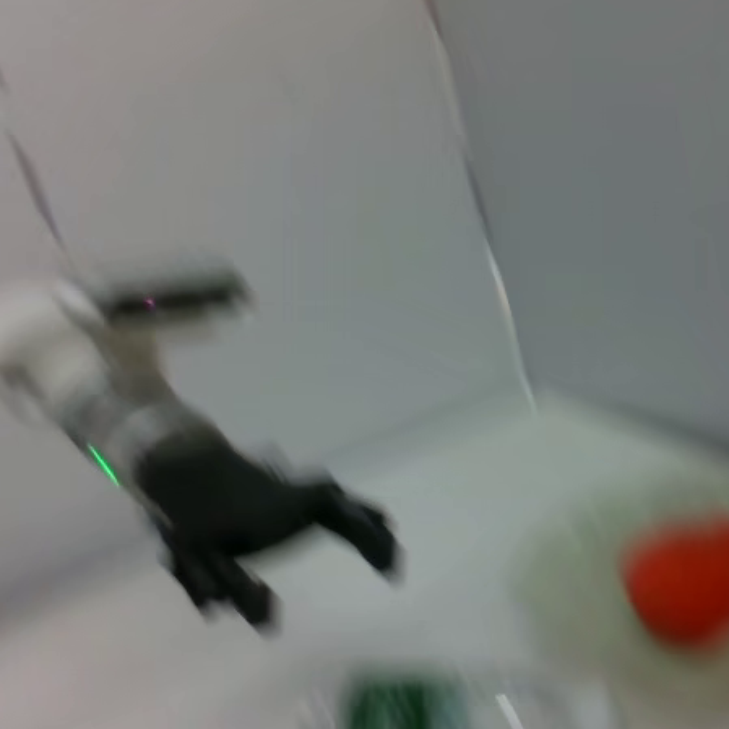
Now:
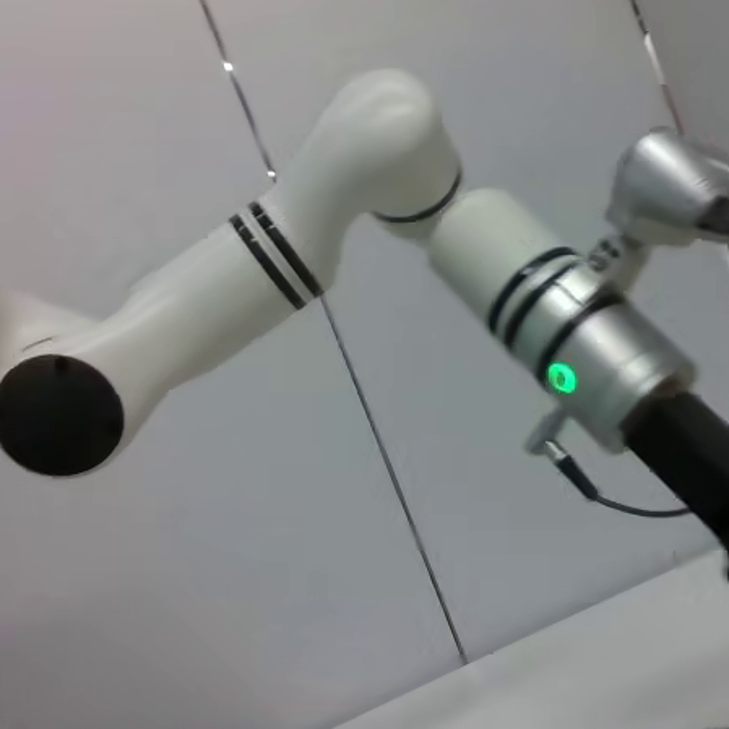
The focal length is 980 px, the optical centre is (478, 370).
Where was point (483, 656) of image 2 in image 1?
hidden
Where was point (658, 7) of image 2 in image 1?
out of view
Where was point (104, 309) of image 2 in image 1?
out of view
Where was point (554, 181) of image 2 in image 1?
[285, 59]
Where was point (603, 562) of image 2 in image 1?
[316, 444]
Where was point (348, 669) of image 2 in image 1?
[49, 553]
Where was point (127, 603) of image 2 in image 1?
out of view
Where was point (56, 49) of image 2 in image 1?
out of view
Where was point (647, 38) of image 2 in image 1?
out of view
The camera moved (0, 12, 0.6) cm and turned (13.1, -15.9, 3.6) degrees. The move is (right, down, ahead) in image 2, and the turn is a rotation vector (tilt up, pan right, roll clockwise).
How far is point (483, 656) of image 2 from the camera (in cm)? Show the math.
Match in image 1: hidden, so can't triangulate
Depth by eye ~ 94.3 cm
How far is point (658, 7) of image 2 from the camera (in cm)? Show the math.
Match in image 1: out of view, so can't triangulate
Depth by eye ~ 96.0 cm
